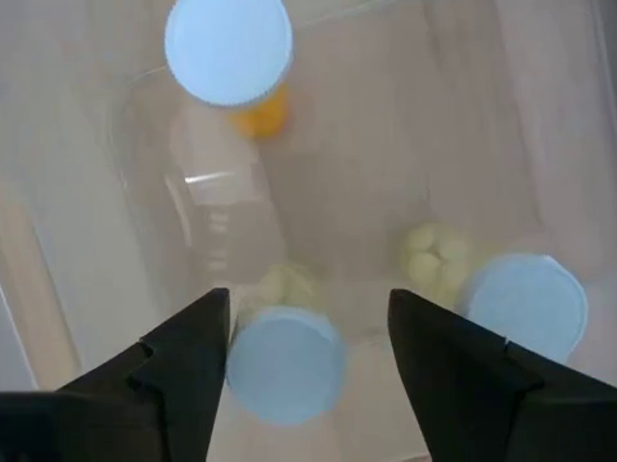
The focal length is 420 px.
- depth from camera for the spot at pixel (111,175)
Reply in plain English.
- Estimated at 14.9 centimeters.
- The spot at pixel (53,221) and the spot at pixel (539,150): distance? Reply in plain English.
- Roughly 18.0 centimeters in a straight line.
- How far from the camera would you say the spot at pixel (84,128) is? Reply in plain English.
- Roughly 14.7 centimeters from the viewpoint.
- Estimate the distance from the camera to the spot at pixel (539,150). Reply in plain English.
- Around 15.3 centimeters.
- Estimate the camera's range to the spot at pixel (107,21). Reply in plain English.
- 14.3 centimeters or so.
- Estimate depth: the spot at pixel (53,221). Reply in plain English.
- 15.1 centimeters, roughly.
